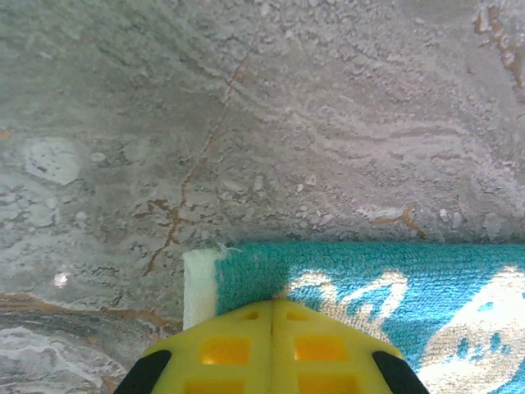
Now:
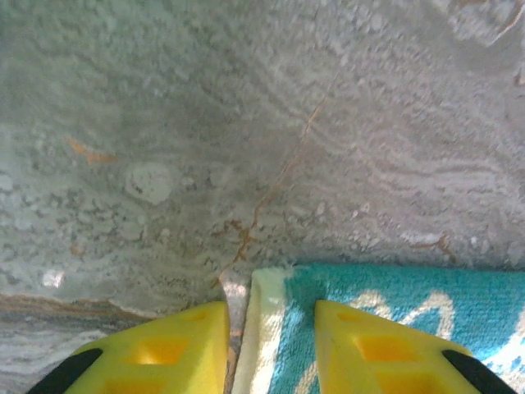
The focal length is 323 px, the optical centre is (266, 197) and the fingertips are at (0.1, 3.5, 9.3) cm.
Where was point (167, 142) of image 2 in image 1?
[67, 113]
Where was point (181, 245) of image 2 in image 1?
[102, 230]
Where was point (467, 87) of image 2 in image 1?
[417, 36]
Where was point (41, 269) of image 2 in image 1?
out of view
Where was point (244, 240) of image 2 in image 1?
[174, 222]
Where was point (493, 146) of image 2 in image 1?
[456, 105]
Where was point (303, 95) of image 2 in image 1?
[220, 52]
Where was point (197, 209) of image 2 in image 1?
[114, 188]
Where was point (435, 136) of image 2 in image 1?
[386, 95]
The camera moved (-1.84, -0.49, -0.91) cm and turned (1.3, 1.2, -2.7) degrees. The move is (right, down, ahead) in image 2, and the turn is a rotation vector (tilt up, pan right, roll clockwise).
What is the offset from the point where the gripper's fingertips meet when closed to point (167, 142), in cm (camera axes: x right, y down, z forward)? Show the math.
In image 1: (67, 113)
Lens distortion: small
With the camera's turn undone = (67, 113) rotated by (-1.3, -1.2, 2.7) degrees = (63, 110)
Parallax in x = 63 - 167 = -104 px
Pixels from centre = 63 - 266 = -203 px
Depth = (focal length * move right - pixels from centre * move ahead) / parallax = (323 * (-1.84) - (-203) * (-0.91)) / (-104) = (-594.32 - 184.73) / (-104) = -779.05 / (-104) = 7.5 cm
Right of the camera = (x - centre x) * depth / focal length = (167 - 266) * 7.5 / 323 = -2.3 cm
Down from the camera = (y - centre y) * depth / focal length = (142 - 197) * 7.5 / 323 = -1.3 cm
From the fingertips = (right, down, depth) - fingertips = (-2.3, -1.3, 7.5) - (0.1, 3.5, 9.3) = (-2.4, -4.8, -1.8) cm
Between the fingers? no
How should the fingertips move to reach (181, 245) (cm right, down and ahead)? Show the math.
In image 1: (102, 230)
Lens distortion: small
With the camera's turn undone = (102, 230) rotated by (-1.3, -1.2, 2.7) degrees = (91, 230)
Parallax in x = 91 - 181 = -90 px
Pixels from centre = 91 - 266 = -175 px
Depth = (focal length * move right - pixels from centre * move ahead) / parallax = (323 * (-1.84) - (-175) * (-0.91)) / (-90) = (-594.32 - 159.25) / (-90) = -753.57 / (-90) = 8.4 cm
Right of the camera = (x - centre x) * depth / focal length = (181 - 266) * 8.4 / 323 = -2.2 cm
Down from the camera = (y - centre y) * depth / focal length = (245 - 197) * 8.4 / 323 = 1.2 cm
From the fingertips = (right, down, depth) - fingertips = (-2.2, 1.2, 8.4) - (0.1, 3.5, 9.3) = (-2.3, -2.3, -0.9) cm
Between the fingers? no
